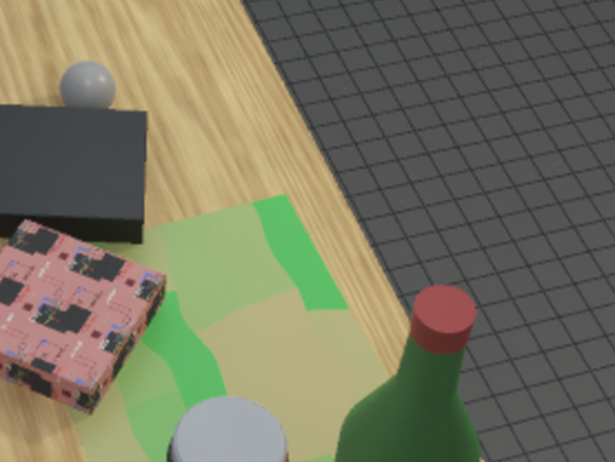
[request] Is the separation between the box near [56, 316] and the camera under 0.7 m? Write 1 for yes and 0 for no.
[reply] 0
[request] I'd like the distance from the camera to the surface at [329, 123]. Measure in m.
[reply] 2.36 m
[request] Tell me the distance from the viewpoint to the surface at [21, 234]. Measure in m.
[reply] 1.23 m
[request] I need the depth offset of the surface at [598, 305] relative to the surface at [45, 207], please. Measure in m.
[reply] 0.94 m
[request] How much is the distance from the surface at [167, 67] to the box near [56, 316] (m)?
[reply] 0.29 m
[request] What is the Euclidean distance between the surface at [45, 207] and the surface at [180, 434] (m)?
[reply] 0.27 m
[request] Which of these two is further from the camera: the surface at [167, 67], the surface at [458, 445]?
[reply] the surface at [167, 67]
